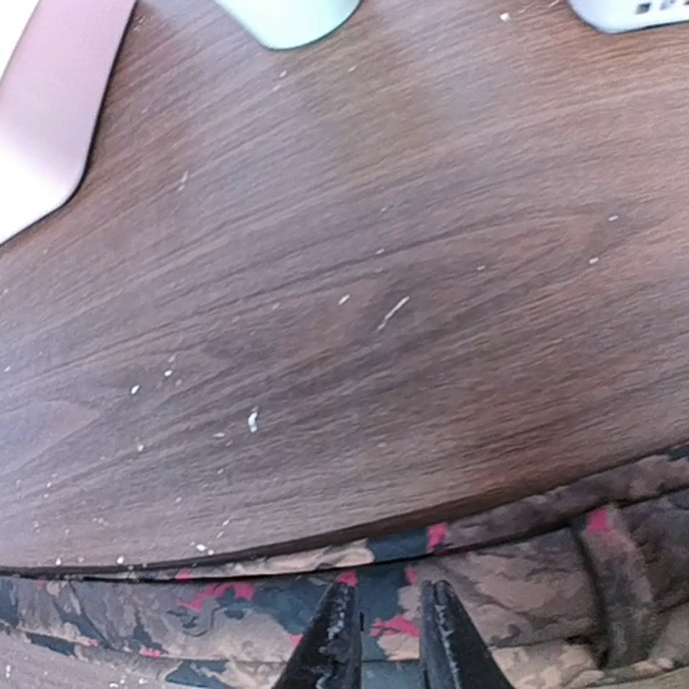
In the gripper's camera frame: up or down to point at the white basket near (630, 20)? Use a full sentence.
Judging by the wrist camera, the tool tip reaches alignment with the white basket by moving up.
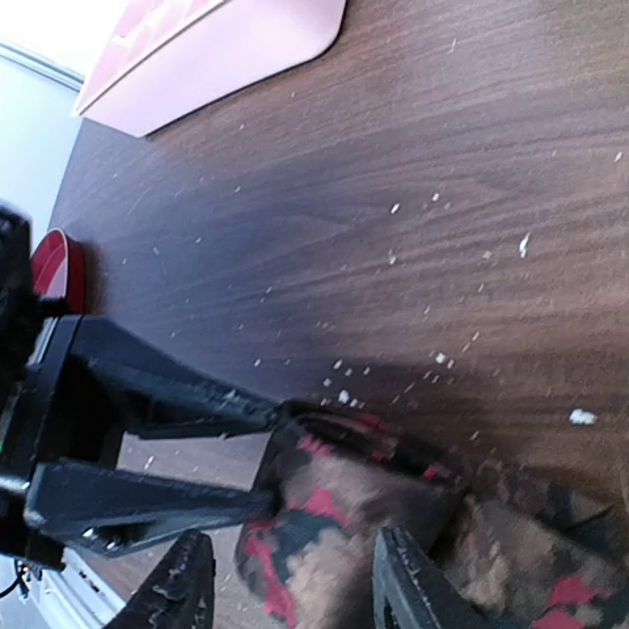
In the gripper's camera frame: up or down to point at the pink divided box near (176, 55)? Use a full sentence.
Judging by the wrist camera, the tool tip reaches alignment with the pink divided box by moving up.
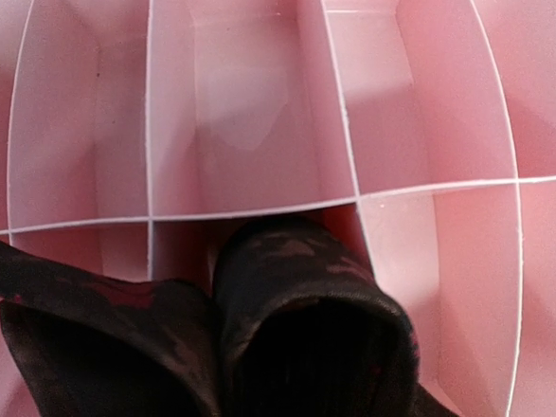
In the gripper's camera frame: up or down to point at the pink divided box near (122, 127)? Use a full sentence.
Judging by the wrist camera, the tool tip reaches alignment with the pink divided box by moving up.
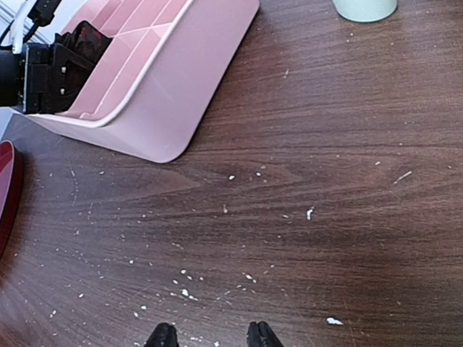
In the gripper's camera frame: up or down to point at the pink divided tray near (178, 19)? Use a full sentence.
Judging by the wrist camera, the tool tip reaches alignment with the pink divided tray by moving up.
